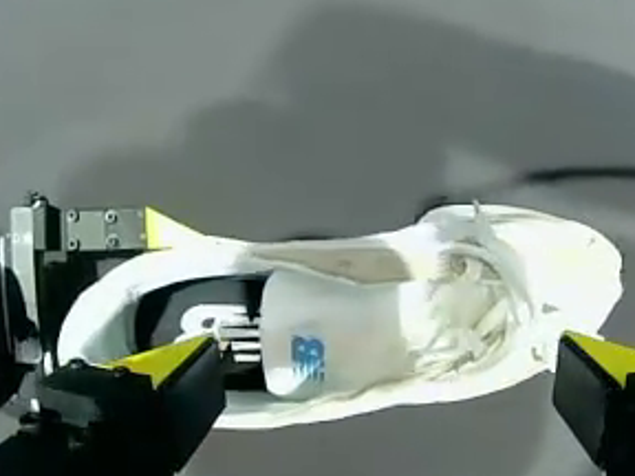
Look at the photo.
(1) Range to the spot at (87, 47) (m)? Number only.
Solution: 0.270
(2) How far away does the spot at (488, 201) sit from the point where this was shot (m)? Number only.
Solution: 0.278
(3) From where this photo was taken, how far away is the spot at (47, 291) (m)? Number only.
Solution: 0.202
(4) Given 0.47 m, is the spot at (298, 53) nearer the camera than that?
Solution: Yes
